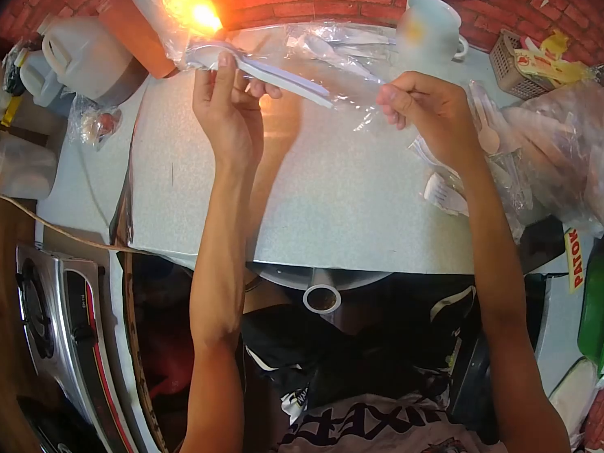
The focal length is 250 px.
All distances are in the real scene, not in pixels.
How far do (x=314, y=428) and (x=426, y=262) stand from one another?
0.28 m

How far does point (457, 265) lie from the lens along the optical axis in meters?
0.31

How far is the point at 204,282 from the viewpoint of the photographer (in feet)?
0.98

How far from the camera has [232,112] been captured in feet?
0.71

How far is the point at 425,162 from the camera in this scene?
1.048 ft

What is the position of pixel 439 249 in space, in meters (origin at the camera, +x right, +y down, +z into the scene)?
(0.195, 0.032, 0.315)

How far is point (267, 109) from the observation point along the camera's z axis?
353 millimetres

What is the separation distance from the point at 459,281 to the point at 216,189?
0.56m

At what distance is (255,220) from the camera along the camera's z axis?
343mm

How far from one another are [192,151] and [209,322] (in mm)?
261

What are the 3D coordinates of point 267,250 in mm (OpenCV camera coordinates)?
(-47, 33, 341)

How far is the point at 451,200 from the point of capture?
0.996 feet

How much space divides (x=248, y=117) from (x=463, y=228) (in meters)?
0.33

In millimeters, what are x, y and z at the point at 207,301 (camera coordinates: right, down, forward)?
(-124, 96, 299)

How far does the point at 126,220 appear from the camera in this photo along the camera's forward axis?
1.194ft

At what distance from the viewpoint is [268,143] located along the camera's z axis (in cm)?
34.9

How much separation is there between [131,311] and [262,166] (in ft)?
1.18

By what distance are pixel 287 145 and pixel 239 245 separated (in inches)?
6.15
